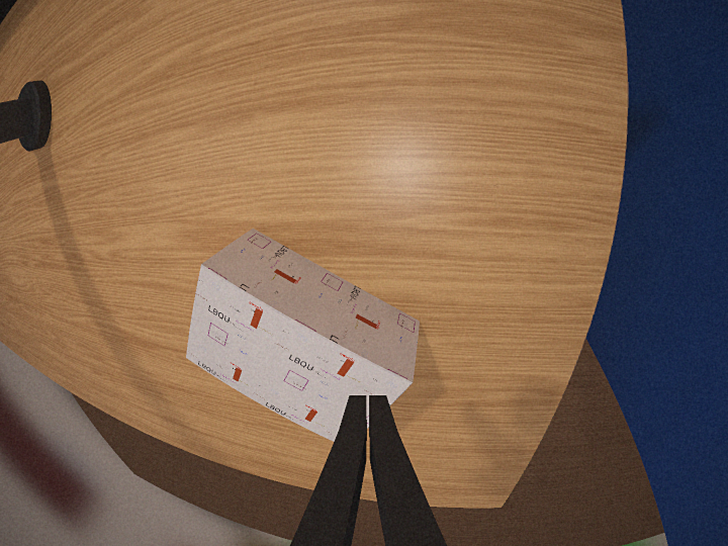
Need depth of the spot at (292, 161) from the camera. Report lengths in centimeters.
20.8 cm

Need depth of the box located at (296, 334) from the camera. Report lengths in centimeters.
18.5 cm

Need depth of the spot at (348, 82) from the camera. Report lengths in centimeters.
17.8 cm

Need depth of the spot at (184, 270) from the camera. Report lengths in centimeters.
27.1 cm

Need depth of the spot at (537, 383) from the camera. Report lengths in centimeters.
24.8 cm

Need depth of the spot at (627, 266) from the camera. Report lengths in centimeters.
51.6 cm

